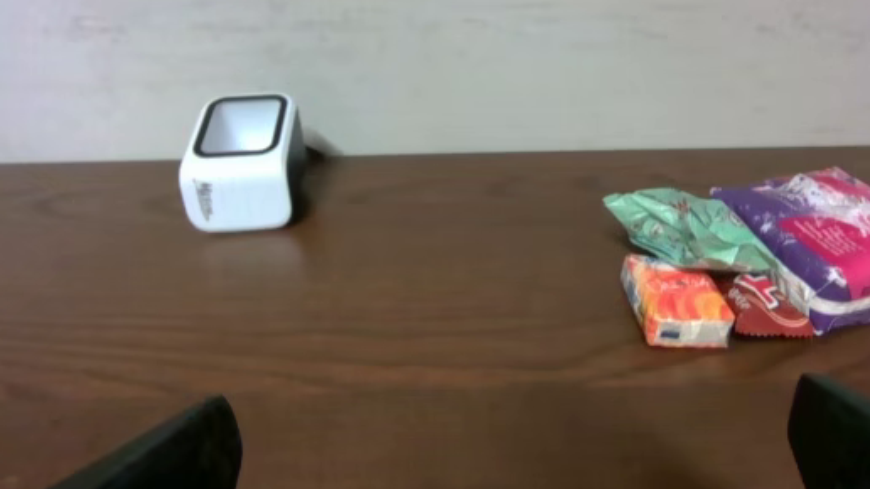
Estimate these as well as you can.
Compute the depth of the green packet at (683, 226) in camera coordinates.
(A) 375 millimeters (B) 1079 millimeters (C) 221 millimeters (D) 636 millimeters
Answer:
A
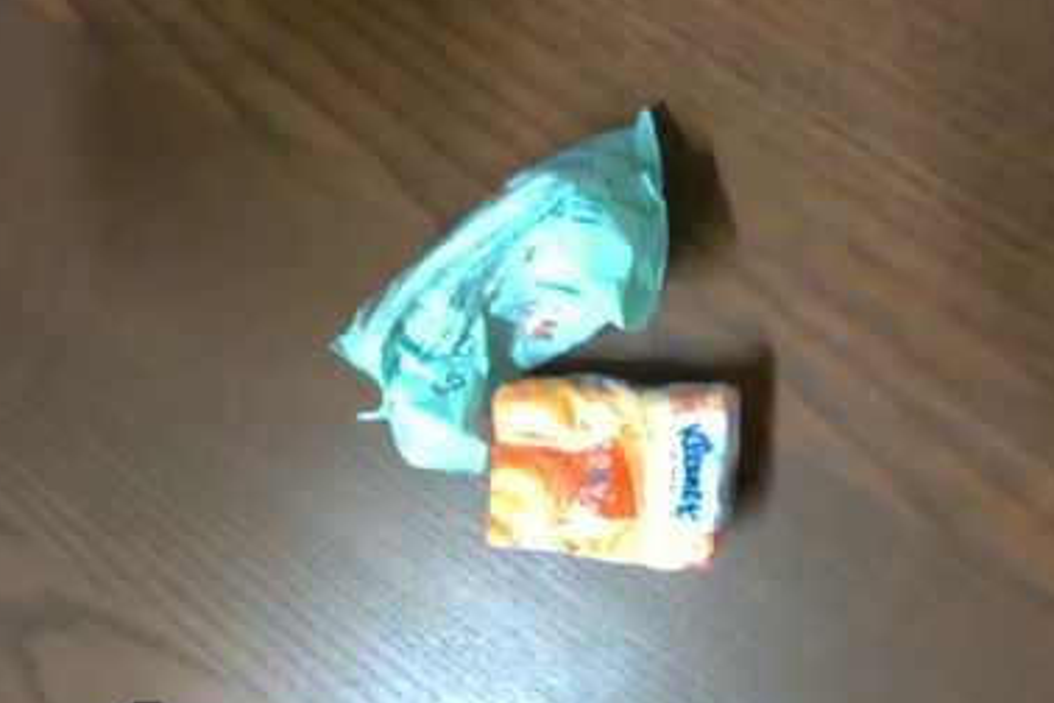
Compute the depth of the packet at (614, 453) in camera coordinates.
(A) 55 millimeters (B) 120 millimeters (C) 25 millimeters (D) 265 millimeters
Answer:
D
